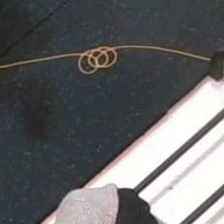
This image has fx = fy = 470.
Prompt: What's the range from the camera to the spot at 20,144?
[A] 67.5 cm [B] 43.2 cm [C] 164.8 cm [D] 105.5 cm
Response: [D] 105.5 cm

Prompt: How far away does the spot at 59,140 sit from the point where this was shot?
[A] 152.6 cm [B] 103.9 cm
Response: [B] 103.9 cm

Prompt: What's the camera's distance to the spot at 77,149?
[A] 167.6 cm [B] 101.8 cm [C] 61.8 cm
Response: [B] 101.8 cm

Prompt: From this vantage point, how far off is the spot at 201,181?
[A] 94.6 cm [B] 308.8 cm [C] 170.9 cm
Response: [A] 94.6 cm

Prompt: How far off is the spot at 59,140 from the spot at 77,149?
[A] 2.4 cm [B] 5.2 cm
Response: [B] 5.2 cm

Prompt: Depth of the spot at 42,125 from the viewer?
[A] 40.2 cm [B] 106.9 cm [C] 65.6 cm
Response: [B] 106.9 cm

